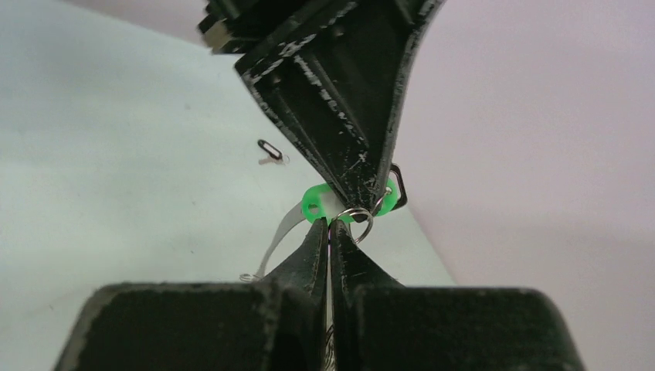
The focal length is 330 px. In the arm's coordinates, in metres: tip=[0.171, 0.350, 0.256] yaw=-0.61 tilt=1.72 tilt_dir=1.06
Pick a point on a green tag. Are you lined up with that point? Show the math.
Green tag: at (319, 196)
Spot straight below the gripper: below the picture
Offset right in the picture ≈ -0.004 m
Offset up in the picture ≈ 0.018 m
Picture right, in the arm's axes = (cos(yaw), sin(yaw)) = (cos(-0.61), sin(-0.61)) = (0.820, -0.573)
Picture up, in the arm's axes = (-sin(yaw), cos(yaw)) = (0.573, 0.820)
Move = offset right · picture right + offset up · picture up = -0.004 · (0.820, -0.573) + 0.018 · (0.573, 0.820) = (0.007, 0.017) m
Goal = tip + move = (0.171, 0.350) + (0.007, 0.017) = (0.178, 0.367) m
Length of the move = √(0.007² + 0.017²) = 0.018 m
Lined up (within 0.02 m)? 0.018 < 0.02, so yes
